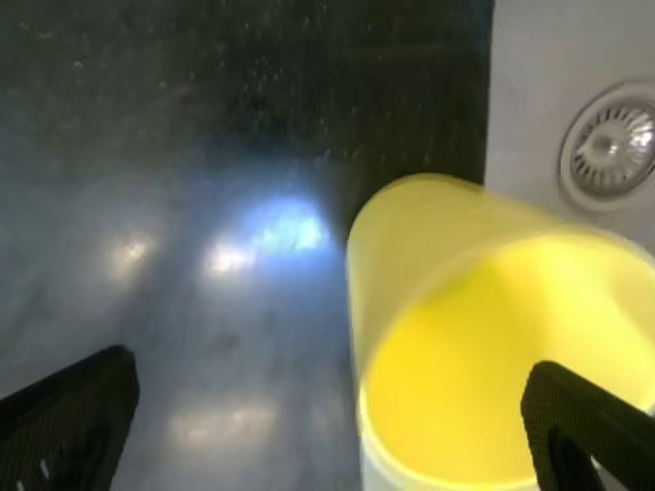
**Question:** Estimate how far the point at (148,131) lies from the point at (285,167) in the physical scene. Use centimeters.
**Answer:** 4.9 centimeters

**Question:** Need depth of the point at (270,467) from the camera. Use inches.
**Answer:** 8.3 inches

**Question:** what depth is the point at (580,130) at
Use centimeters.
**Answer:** 18.1 centimeters

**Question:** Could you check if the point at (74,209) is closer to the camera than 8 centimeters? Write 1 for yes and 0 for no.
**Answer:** 0

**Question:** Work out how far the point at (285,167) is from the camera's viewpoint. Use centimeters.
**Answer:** 16.3 centimeters

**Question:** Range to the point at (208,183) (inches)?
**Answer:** 6.3 inches

